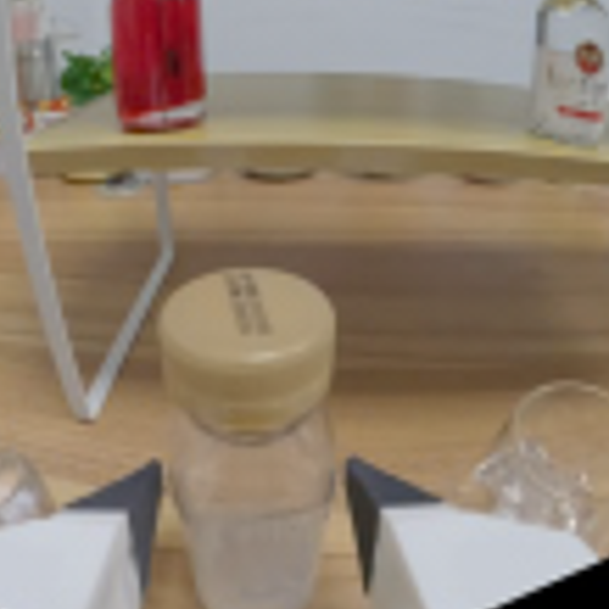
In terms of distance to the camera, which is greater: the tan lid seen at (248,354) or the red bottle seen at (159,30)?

The red bottle

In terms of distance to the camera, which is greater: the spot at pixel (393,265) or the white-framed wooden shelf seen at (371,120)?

The spot at pixel (393,265)

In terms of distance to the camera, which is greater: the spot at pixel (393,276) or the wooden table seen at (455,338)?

The spot at pixel (393,276)

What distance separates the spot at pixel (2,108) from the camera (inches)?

6.0 inches

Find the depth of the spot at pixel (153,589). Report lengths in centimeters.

17.7 centimeters

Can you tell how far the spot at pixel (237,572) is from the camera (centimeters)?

12.7 centimeters

